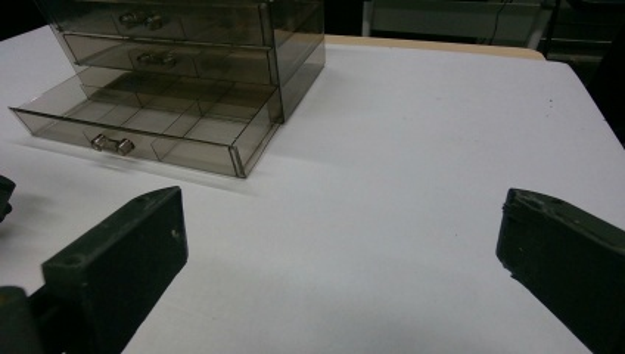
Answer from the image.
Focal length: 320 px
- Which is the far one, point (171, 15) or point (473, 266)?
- Point (171, 15)
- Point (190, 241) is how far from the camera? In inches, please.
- Around 7.9 inches
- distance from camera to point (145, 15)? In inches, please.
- Around 10.4 inches
